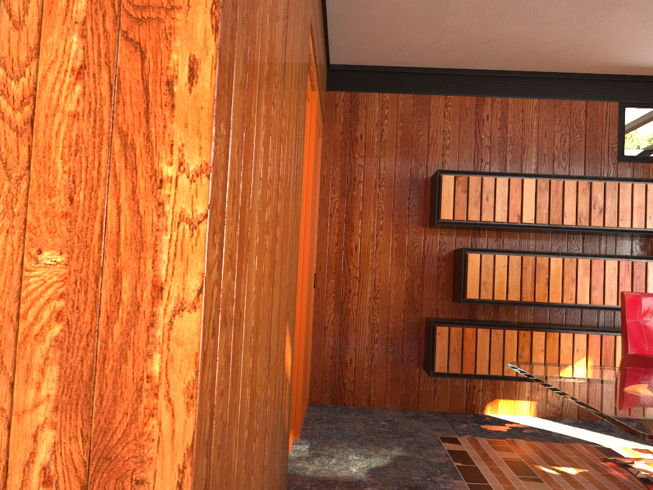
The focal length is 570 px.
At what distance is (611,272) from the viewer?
12.7ft

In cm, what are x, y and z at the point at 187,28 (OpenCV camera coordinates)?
(-21, -32, 85)

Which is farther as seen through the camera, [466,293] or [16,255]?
[466,293]

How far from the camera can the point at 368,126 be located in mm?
4317

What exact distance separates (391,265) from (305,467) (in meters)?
1.82

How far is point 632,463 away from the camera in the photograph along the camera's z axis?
315 centimetres

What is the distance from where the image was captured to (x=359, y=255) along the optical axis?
4265mm

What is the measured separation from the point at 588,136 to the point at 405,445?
267 centimetres

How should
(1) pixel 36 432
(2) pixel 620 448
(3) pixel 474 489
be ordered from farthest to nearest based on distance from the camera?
(2) pixel 620 448 → (3) pixel 474 489 → (1) pixel 36 432

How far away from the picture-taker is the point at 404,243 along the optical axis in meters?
4.26

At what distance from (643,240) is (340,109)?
2.46 metres

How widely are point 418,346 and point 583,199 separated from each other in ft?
5.12

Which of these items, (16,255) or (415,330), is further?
(415,330)

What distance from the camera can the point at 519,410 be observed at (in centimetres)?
416

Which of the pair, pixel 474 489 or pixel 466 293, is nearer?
pixel 474 489

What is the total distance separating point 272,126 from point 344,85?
3.03m

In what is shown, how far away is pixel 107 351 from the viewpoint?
0.82 metres

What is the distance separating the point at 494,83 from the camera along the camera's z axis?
4.30 metres

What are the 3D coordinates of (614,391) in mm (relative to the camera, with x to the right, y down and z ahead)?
(932, 474, 1831)

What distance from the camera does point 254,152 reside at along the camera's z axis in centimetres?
121

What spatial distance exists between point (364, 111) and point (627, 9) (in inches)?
71.8

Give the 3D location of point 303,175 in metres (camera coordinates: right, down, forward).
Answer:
(-0.13, -0.40, 3.26)

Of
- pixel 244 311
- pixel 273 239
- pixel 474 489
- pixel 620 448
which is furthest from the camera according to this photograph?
pixel 620 448
